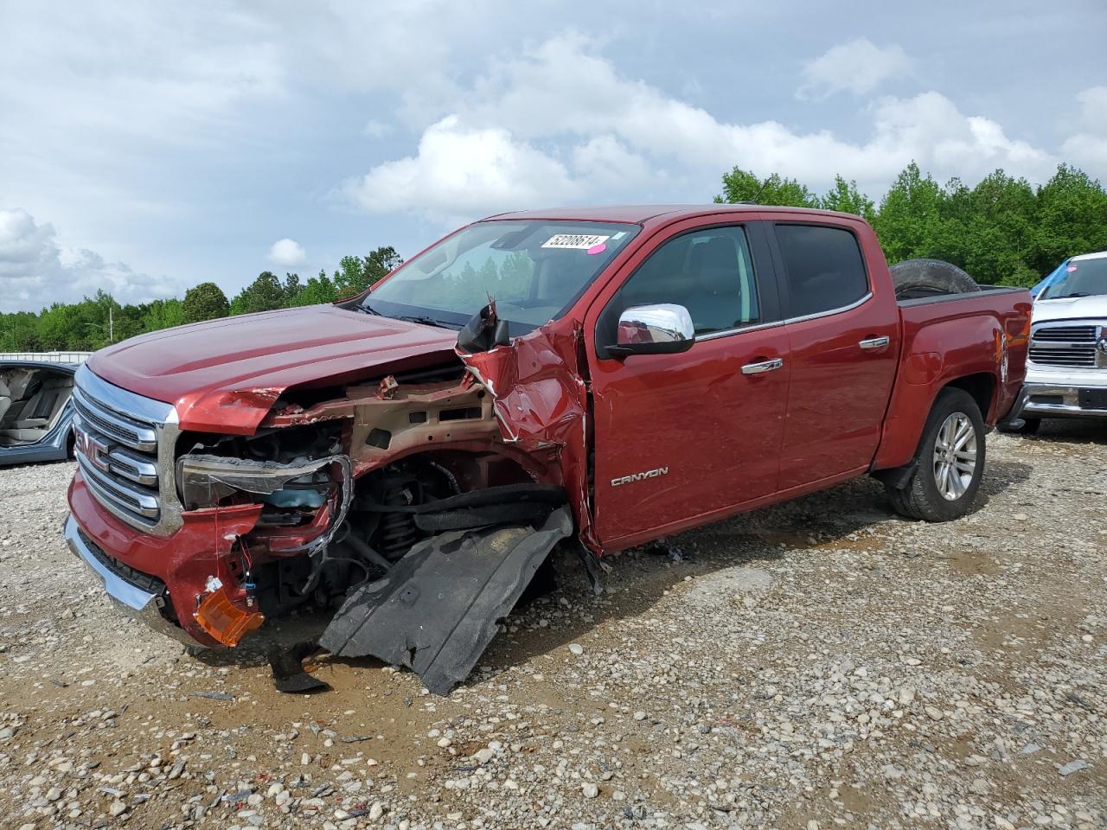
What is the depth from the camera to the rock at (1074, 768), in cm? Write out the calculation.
Edges: (1058, 773), (1089, 763)
Actual size across the line of sight ~ 11.4 cm
Size in the image = sqrt((1089 - 1058)**2 + (773 - 763)**2) = 33 px
Focal length ~ 880 px
Distance from the camera = focal length * actual size / size in the image = 880 * 11.4 / 33 = 304.0 cm
